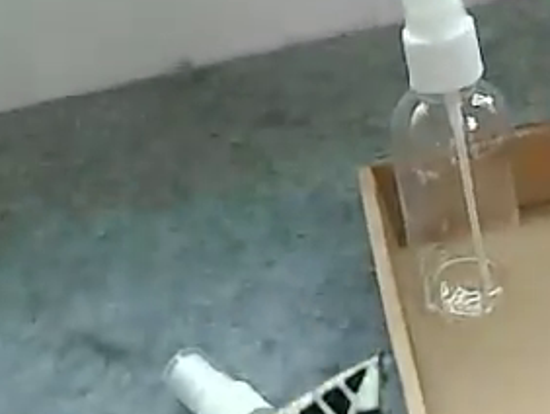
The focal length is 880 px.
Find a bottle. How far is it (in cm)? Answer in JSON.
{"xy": [451, 124], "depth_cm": 27.7}
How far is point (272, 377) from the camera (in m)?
0.329
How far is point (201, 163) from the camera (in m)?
0.425
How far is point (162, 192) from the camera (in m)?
0.413
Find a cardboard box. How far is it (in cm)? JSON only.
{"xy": [537, 403], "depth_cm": 30.8}
